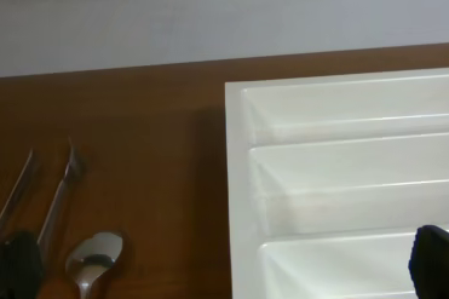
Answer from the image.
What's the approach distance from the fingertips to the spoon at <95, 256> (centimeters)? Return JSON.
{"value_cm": 15.3}
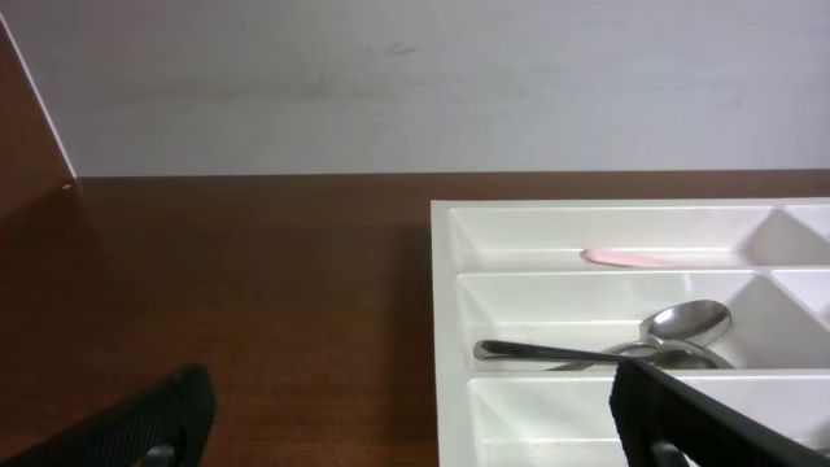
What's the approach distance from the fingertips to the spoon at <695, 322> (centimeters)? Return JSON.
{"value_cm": 20.0}
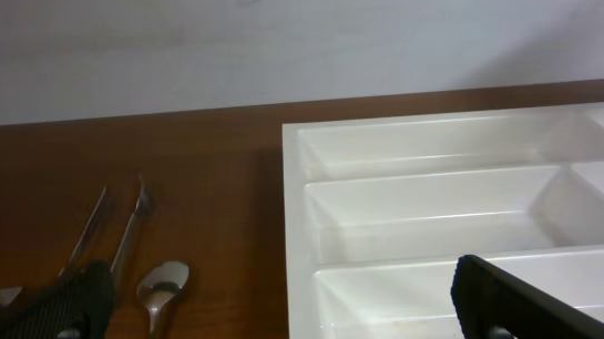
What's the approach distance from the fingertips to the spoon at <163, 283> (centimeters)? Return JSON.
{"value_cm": 15.3}
